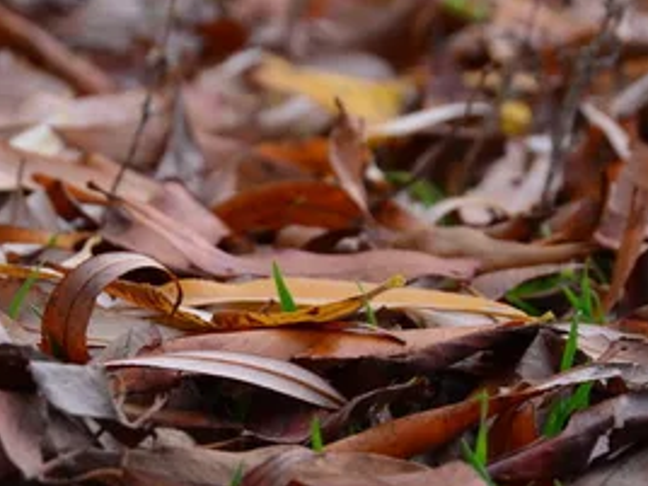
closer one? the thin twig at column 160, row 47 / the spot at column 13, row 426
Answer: The spot at column 13, row 426.
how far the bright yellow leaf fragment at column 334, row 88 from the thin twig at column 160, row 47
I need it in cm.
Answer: 11.5 cm.
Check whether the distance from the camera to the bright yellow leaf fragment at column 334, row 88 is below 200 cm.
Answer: Yes.
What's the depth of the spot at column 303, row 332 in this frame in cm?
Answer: 68.9 cm.
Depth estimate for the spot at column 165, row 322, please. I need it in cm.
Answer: 70.4 cm.
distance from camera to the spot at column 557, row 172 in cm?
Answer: 82.7 cm.
